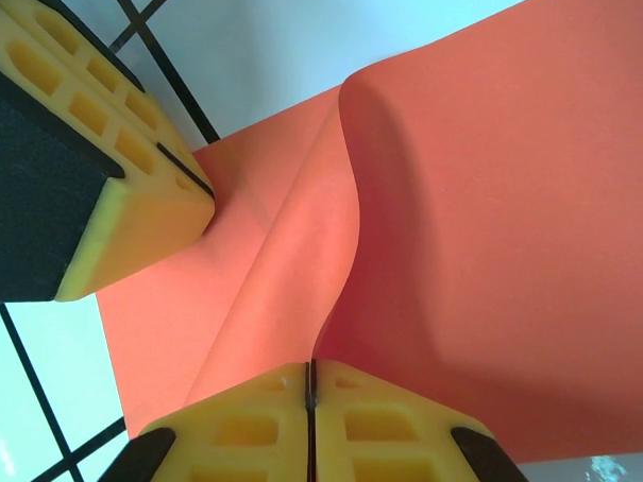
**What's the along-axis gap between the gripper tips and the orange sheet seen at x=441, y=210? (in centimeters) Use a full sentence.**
Measured along the approach axis, the fingertips are short of the orange sheet seen at x=441, y=210 by 2.1 cm.

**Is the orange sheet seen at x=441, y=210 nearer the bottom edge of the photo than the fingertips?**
Nope.

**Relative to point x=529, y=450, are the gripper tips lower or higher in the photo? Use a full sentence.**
The gripper tips are higher in the photo.

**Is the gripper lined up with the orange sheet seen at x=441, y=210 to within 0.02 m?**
Nope

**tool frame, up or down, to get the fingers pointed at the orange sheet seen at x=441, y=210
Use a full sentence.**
In the tool frame, pointing straight at the orange sheet seen at x=441, y=210 requires the gripper to move up.

